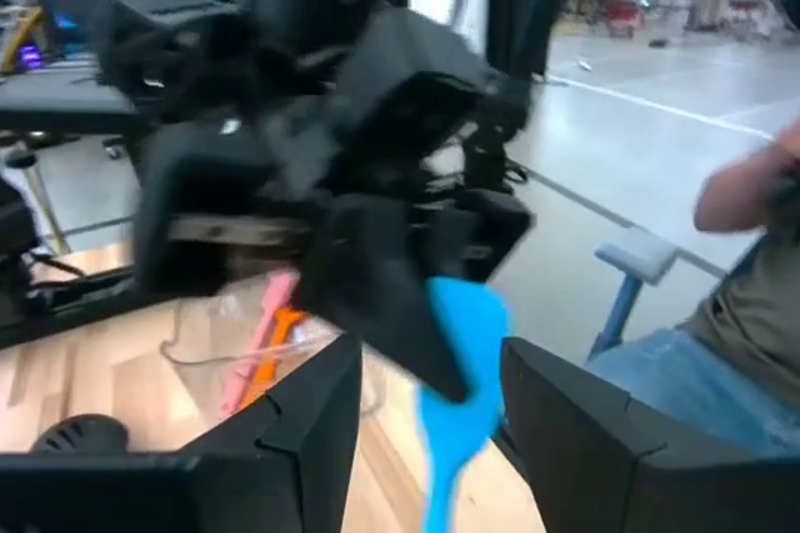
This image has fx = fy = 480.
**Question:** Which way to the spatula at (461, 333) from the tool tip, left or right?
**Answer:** Right, that's it.

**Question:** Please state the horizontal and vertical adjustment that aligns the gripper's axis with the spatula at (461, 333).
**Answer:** It's 0.6 inches right and 1.0 inches down in the gripper's frame.

